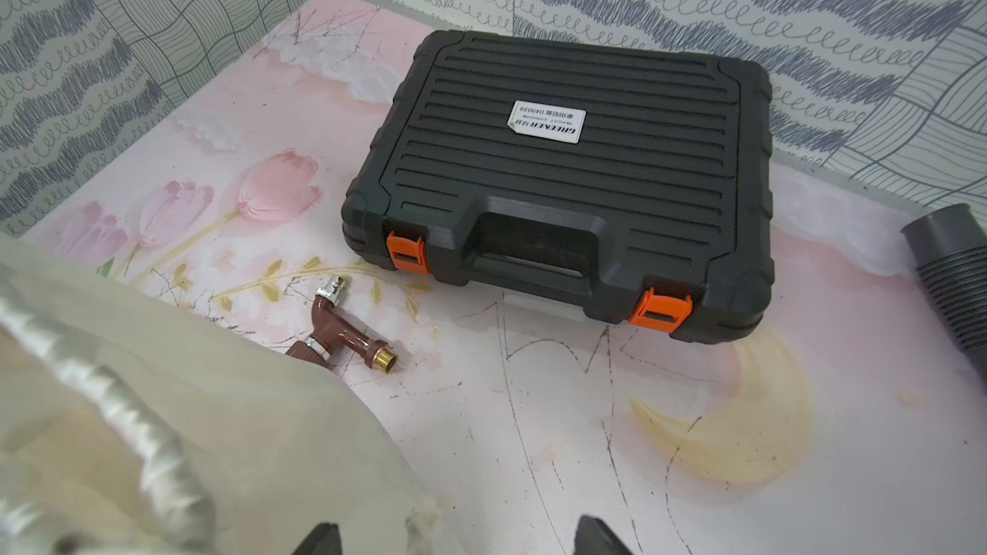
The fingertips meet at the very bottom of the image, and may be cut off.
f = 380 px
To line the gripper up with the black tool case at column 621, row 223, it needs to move 13.5cm to the right.
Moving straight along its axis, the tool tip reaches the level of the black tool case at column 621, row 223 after 25.7cm.
